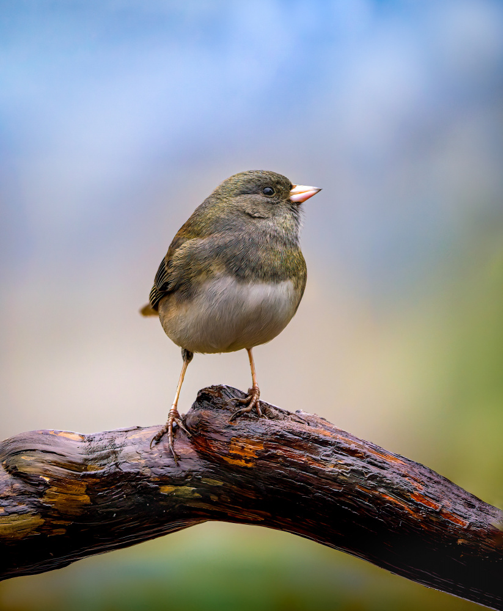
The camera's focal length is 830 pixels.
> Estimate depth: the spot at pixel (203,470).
29.6 centimetres
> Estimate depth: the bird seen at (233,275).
30.6 centimetres
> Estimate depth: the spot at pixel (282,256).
31.5 centimetres
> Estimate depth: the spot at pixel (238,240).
31.2 centimetres
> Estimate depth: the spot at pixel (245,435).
29.8 centimetres
